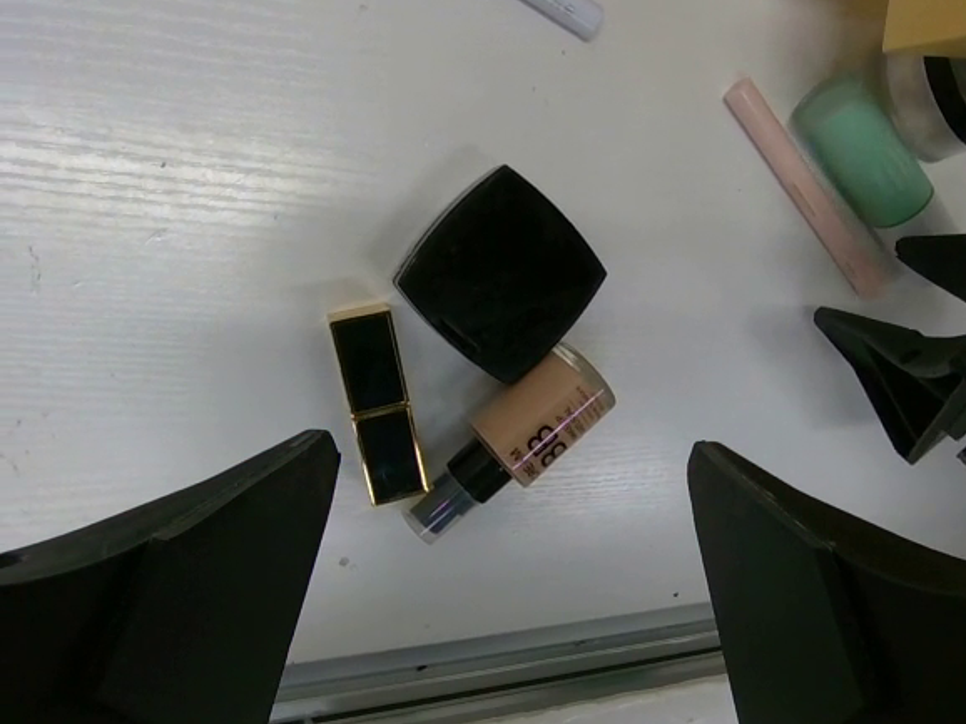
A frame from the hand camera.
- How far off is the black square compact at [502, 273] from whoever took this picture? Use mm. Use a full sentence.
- From the viewpoint of this photo, the black square compact at [502, 273] is 253 mm away.
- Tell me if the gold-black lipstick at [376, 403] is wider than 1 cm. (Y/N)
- Y
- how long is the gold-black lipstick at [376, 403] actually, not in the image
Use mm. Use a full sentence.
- Measured end to end, the gold-black lipstick at [376, 403] is approximately 75 mm.
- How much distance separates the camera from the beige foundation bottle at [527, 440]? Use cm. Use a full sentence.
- The depth of the beige foundation bottle at [527, 440] is 25.5 cm.
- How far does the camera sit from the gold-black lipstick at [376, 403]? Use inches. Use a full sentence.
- The depth of the gold-black lipstick at [376, 403] is 9.7 in.
